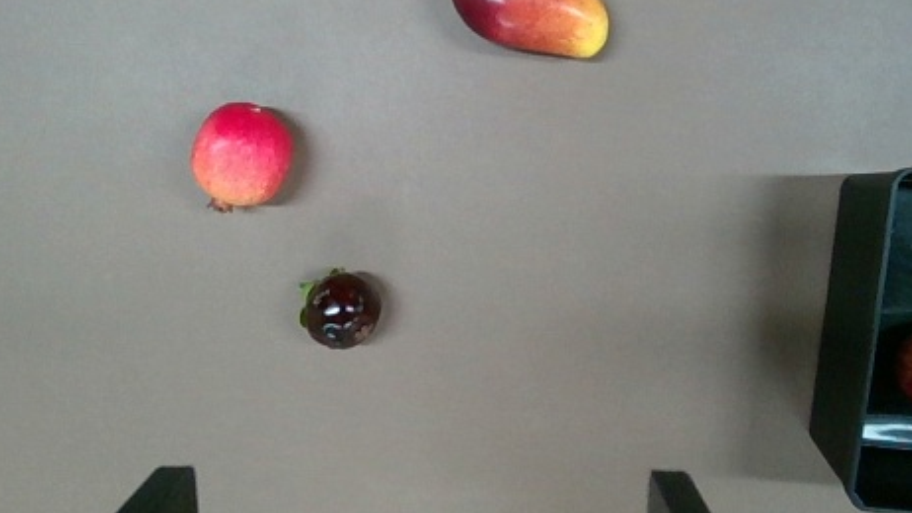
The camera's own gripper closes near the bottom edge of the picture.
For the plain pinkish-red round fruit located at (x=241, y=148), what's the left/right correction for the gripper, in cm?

left: 15.8cm

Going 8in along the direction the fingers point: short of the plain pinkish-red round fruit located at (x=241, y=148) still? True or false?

true

